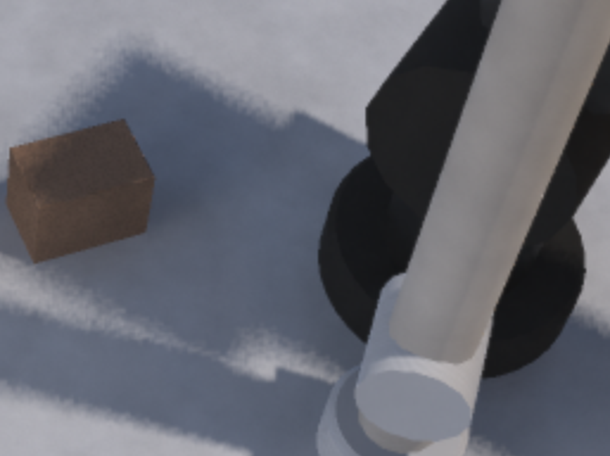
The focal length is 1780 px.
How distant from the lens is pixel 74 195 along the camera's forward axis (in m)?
0.927

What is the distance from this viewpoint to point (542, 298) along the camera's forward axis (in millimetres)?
961

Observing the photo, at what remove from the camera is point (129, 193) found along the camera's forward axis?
946mm

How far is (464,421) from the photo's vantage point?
83.6 centimetres

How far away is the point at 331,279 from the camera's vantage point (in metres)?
0.965

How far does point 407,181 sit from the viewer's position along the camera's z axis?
874mm

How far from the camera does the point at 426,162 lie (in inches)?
33.80

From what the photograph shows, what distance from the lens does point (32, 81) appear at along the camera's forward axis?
3.401ft

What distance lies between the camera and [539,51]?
66.0cm
